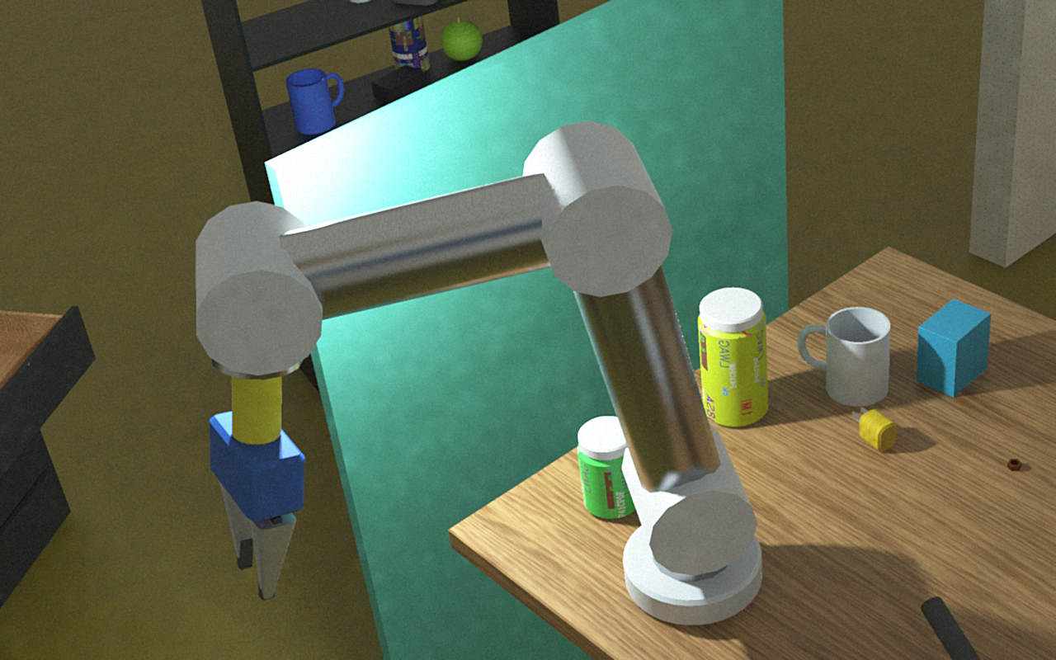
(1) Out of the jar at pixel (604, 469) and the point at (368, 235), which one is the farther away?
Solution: the jar at pixel (604, 469)
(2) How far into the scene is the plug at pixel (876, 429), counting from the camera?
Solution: around 1.73 m
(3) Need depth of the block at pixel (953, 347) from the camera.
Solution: around 1.77 m
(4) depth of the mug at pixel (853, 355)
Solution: around 1.77 m
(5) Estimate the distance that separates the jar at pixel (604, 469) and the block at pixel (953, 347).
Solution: around 0.43 m
